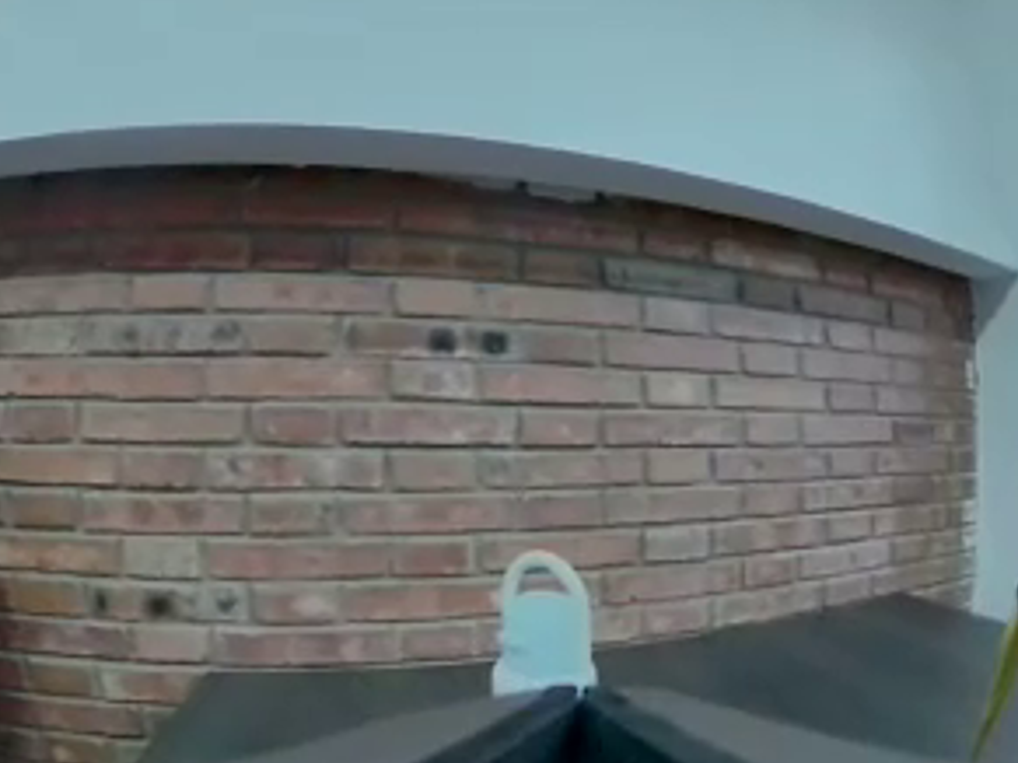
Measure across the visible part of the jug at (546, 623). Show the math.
True span ~ 7.6 cm
Edges: (498, 623), (592, 623)
Span in the image = 592 - 498 = 94 px
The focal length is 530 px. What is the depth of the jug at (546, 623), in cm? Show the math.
Depth = focal length * true span / span in the image = 530 * 7.6 / 94 = 42.9 cm
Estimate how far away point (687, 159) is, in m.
0.67
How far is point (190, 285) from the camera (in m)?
0.59
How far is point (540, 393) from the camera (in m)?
0.74
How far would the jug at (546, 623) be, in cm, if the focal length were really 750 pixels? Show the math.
Depth = focal length * true span / span in the image = 750 * 7.6 / 94 = 60.6 cm
